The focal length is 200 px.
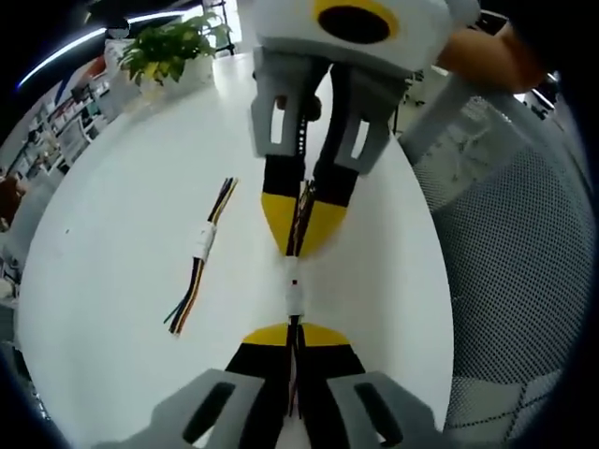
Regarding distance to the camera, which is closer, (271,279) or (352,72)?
(352,72)

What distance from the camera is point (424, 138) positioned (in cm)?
20.9

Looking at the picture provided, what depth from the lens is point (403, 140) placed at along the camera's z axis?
0.787ft

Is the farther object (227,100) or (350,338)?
(227,100)

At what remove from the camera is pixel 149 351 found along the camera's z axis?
4.32 inches

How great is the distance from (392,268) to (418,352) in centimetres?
7.3

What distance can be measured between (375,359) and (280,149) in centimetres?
14.9

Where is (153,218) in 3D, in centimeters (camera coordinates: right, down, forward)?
(-16.2, -1.6, 18.2)

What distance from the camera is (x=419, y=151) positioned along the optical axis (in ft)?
0.724

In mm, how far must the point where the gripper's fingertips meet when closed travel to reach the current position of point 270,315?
19

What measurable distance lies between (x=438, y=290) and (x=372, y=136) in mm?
136

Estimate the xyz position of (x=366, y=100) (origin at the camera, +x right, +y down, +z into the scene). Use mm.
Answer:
(37, -71, 84)

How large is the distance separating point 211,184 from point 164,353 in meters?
0.176

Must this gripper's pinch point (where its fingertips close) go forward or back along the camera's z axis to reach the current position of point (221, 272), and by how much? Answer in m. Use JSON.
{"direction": "forward", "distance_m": 0.024}

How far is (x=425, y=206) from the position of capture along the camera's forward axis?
0.180m

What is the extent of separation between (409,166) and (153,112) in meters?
0.695

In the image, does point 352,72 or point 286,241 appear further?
point 286,241

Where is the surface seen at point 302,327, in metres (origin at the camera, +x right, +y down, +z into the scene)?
(0.003, 0.053, 0.102)

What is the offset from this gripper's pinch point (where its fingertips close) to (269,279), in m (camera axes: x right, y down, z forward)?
(-0.018, -0.015, 0.021)

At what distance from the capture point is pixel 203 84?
46.0 cm

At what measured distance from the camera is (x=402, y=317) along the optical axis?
125 millimetres

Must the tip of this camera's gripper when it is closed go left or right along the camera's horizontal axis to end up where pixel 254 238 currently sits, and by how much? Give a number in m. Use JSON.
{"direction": "left", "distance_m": 0.033}

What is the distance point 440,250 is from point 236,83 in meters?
0.614

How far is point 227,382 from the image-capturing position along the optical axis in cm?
4.8

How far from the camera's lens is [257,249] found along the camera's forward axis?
159mm

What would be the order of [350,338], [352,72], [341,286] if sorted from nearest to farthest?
[352,72], [350,338], [341,286]

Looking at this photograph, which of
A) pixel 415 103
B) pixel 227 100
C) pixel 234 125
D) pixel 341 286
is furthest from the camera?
pixel 415 103
